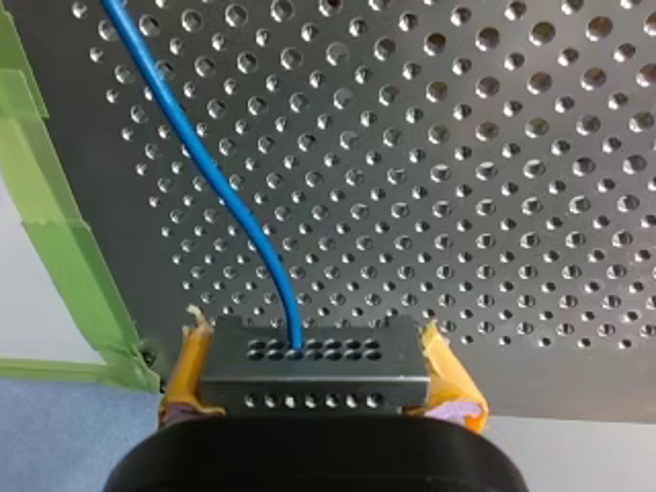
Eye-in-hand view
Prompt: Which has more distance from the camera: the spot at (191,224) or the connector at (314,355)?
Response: The spot at (191,224)

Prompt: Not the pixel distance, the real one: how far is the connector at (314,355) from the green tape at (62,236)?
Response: About 28.6 centimetres

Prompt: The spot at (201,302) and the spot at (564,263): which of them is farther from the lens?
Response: The spot at (201,302)

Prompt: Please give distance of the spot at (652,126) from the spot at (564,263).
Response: About 7.8 centimetres

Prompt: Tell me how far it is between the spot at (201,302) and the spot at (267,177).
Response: About 10.6 centimetres

